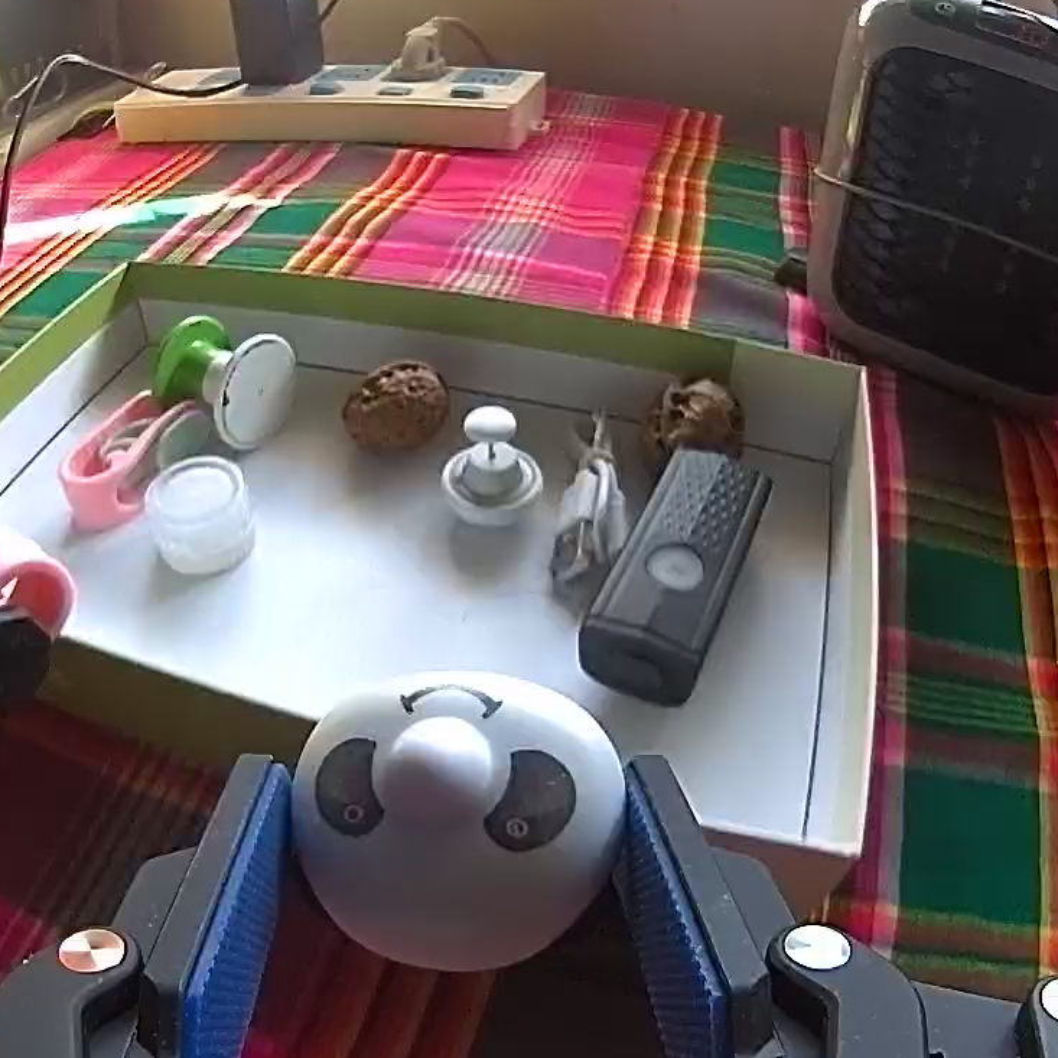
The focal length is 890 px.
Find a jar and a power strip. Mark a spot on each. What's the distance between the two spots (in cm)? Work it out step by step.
Jar: at (201, 518), depth ≈ 21.7 cm
Power strip: at (335, 103), depth ≈ 43.6 cm
Difference in the image plane ≈ 23.6 cm
Depth difference = 43.6 − 21.7 = 21.9 cm
Total distance = √(difference in the image plane² + depth difference²) = √(23.6² + 21.9²) = 32.2 cm
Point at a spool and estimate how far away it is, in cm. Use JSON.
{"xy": [220, 367], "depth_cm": 24.6}
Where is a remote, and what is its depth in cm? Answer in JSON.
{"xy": [674, 576], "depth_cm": 18.9}
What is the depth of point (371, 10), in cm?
55.6
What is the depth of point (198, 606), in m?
0.219
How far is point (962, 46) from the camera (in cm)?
19.8
